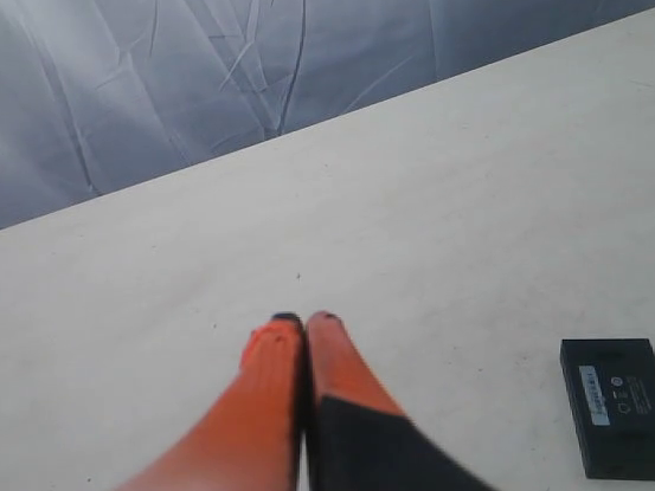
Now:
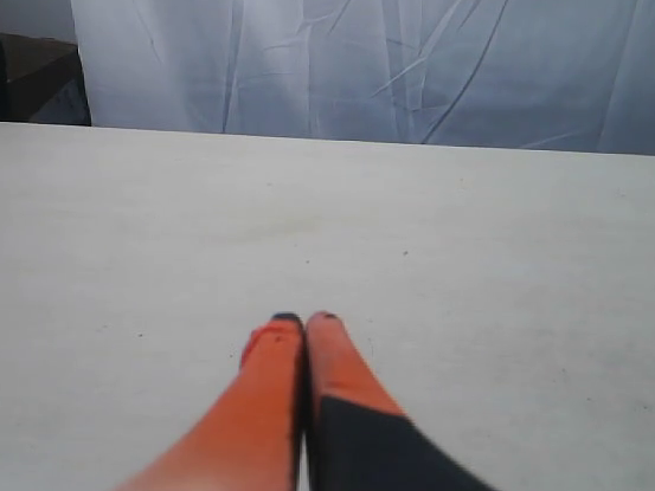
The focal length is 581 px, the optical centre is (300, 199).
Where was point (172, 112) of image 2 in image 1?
[29, 185]
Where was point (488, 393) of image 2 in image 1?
[401, 400]
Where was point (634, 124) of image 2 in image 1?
[458, 31]
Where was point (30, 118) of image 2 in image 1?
out of view
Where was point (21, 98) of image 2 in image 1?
out of view
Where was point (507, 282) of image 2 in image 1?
[390, 270]
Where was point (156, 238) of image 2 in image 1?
[67, 359]
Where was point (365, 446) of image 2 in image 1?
on the gripper
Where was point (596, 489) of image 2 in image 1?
[502, 458]
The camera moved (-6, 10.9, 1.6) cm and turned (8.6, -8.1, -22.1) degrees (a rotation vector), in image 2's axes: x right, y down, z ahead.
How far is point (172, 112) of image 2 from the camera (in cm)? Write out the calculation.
Same point in image 1: (29, 185)
Lens distortion: small
Without the rotation = (29, 185) rotated by (-8.6, 8.1, 22.1) degrees = (130, 188)
Shift in y = 188 - 112 = 76 px
Pixels from centre = 188 - 199 = -11 px
Depth = (focal length · move down - pixels from centre · move ahead) / shift = (581 · 10.9 - (-11) · 1.6) / 76 = (6332.9 - (-17.6)) / 76 = 6350.5 / 76 = 83.6 cm
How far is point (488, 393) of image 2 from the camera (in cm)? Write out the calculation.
Same point in image 1: (401, 400)
Lens distortion: small
Without the rotation = (401, 400) rotated by (-8.6, 8.1, 22.1) degrees = (386, 552)
Shift in y = 552 - 393 = 159 px
Pixels from centre = 552 - 199 = 353 px
Depth = (focal length · move down - pixels from centre · move ahead) / shift = (581 · 10.9 - 353 · 1.6) / 159 = (6332.9 - 564.8) / 159 = 5768.1 / 159 = 36.3 cm
